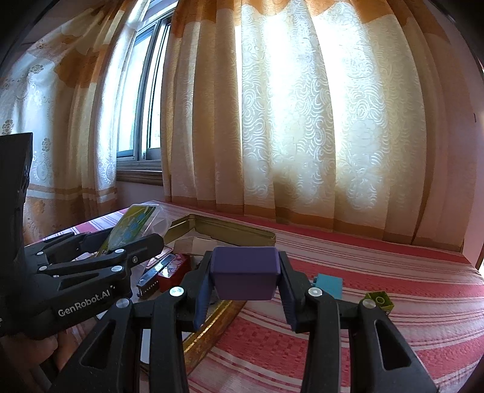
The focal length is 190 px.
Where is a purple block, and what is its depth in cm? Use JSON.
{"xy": [244, 273], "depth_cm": 9.4}
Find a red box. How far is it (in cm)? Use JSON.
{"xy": [170, 277], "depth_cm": 21.1}
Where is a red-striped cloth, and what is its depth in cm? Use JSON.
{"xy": [365, 262], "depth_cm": 31.1}
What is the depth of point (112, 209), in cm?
83.0
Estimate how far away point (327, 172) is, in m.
0.414
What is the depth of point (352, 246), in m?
0.379
